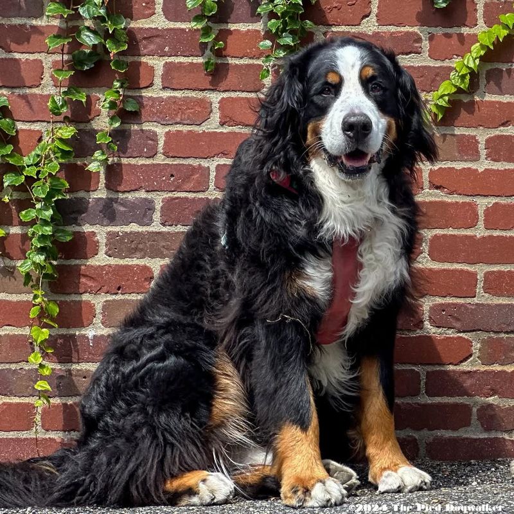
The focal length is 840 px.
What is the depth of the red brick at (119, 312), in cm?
383.4
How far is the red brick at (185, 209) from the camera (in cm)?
382.2
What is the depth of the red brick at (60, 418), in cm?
385.0
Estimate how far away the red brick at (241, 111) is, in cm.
380.9
